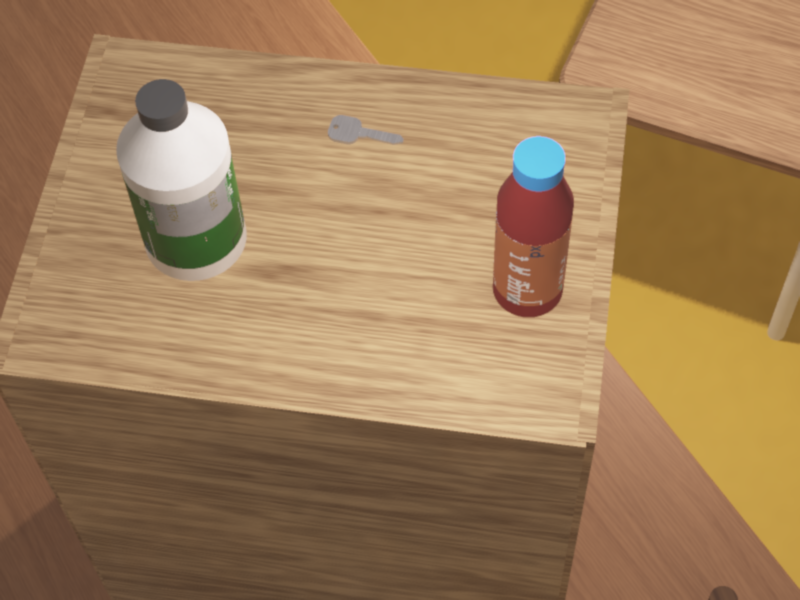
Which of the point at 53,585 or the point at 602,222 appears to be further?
the point at 53,585

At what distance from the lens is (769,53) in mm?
2215

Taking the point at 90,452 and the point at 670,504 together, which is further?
the point at 670,504

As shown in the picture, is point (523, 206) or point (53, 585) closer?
point (523, 206)

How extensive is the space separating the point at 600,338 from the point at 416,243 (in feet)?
0.461

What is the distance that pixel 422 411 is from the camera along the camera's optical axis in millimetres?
972

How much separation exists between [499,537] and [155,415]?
0.266 m

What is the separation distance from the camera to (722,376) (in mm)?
2466

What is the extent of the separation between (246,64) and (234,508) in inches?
12.81

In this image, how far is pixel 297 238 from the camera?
3.416 ft

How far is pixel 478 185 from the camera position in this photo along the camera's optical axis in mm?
1060

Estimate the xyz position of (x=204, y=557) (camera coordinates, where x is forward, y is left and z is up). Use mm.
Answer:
(1231, 157, -206)

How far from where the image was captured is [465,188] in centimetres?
105.9

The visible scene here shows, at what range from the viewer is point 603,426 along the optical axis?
5.189 feet

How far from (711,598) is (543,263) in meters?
0.608

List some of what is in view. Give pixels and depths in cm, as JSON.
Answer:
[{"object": "bottle", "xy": [532, 230], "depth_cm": 91.7}]

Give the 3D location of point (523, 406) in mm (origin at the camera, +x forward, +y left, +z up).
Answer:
(972, -78, -67)

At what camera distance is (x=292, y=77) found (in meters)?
1.113
